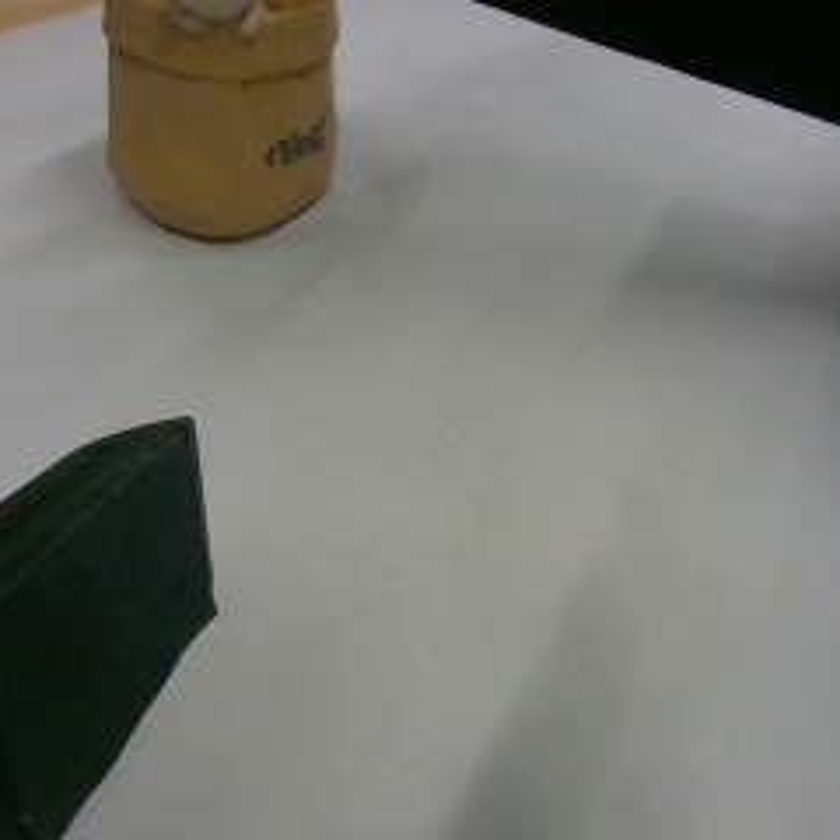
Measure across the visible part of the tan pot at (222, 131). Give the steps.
True size ≈ 7.6 cm
Opposite edges: (110, 120), (334, 120)
Apparent size = 334 − 110 = 224 px
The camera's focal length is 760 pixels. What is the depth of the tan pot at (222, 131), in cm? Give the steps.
Distance from the camera = focal length × true size ÷ apparent size = 760 × 7.6 ÷ 224 = 25.8 cm
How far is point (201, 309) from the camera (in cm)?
25.1
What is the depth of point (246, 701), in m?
0.165
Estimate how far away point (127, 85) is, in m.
0.247
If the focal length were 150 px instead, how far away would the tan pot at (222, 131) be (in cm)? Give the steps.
Distance from the camera = focal length × true size ÷ apparent size = 150 × 7.6 ÷ 224 = 5.1 cm
